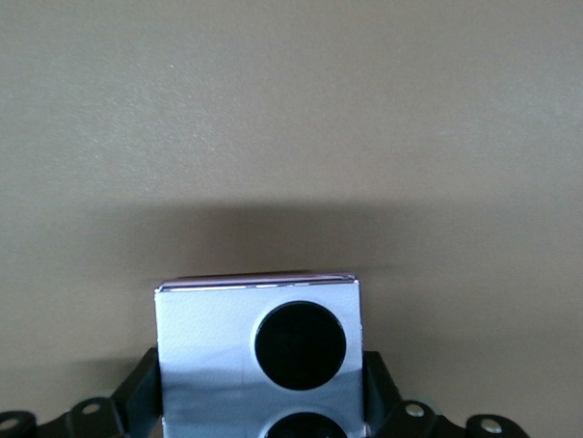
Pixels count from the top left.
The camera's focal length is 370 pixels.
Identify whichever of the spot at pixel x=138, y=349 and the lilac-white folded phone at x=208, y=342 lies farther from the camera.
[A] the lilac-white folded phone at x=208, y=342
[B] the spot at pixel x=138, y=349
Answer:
B
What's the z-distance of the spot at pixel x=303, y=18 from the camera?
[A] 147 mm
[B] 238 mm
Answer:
A
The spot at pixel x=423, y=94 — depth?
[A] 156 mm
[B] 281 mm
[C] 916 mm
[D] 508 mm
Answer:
A
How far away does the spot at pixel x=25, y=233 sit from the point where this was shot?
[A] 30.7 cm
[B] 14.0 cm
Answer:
B
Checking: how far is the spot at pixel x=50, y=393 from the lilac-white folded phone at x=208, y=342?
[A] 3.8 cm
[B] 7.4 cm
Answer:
B
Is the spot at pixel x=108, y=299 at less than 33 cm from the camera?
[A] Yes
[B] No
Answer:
A
